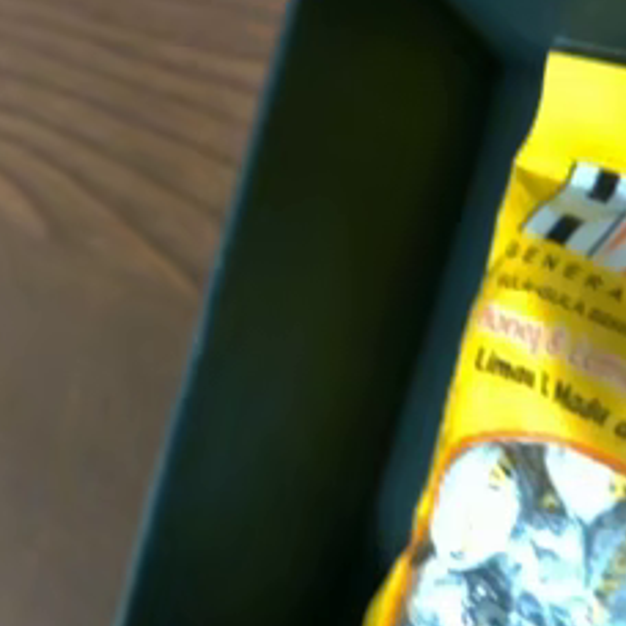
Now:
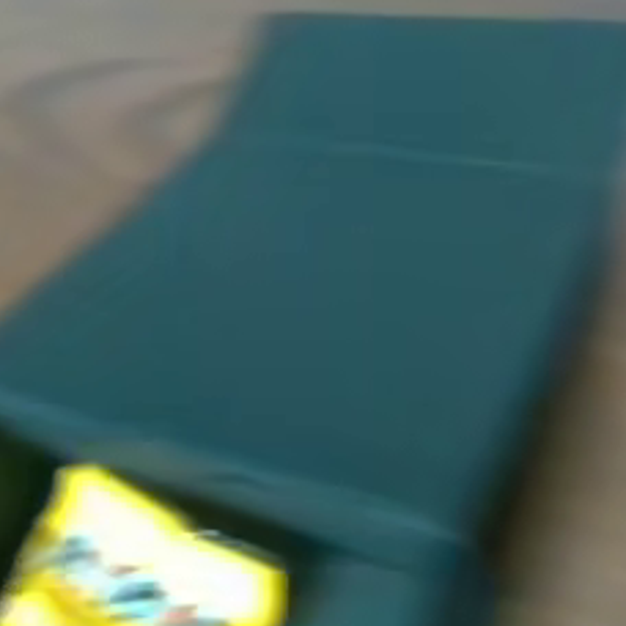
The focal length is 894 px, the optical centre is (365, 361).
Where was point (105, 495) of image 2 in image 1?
out of view
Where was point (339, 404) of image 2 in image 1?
out of view
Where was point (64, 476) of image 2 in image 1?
[529, 91]
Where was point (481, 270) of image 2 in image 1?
out of view
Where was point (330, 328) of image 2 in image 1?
out of view
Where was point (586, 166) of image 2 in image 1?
out of view
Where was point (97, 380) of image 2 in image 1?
out of view
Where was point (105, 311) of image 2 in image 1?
out of view
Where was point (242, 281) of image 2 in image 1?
out of view
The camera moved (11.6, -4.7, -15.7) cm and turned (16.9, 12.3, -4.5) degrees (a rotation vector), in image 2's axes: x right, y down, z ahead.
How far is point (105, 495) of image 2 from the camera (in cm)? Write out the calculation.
In image 1: out of view, so can't triangulate
Depth by eye ≈ 34.6 cm
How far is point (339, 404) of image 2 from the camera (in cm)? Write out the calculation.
In image 1: out of view, so can't triangulate
Depth by eye ≈ 27.5 cm
